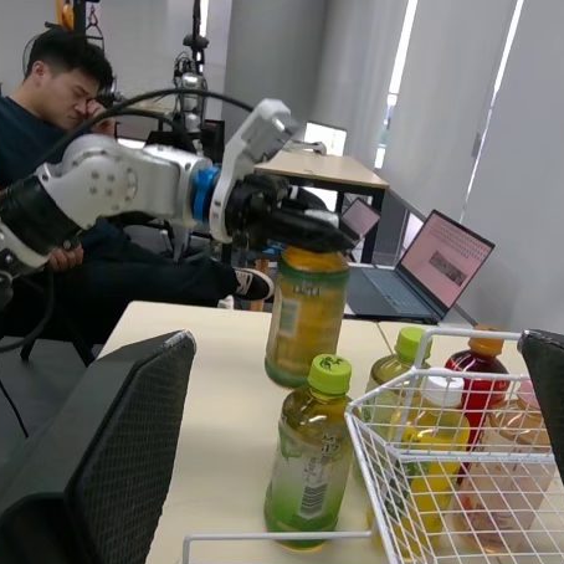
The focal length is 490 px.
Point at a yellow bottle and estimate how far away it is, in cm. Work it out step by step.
Pixel: (312, 278)
Edges: (273, 314), (340, 324)
Size in pixels = √((340 - 273)² + (324 - 314)²) = 68 px
True size ≈ 5.7 cm
Depth = focal length × true size / size in pixels = 490 × 5.7 / 68 = 41.1 cm
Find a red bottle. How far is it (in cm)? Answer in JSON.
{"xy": [468, 359], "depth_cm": 43.8}
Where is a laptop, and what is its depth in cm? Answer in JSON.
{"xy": [444, 257], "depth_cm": 115.0}
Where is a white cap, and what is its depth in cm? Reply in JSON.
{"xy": [441, 390], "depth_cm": 34.0}
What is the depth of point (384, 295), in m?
1.154
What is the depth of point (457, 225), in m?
1.158
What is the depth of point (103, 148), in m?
0.361
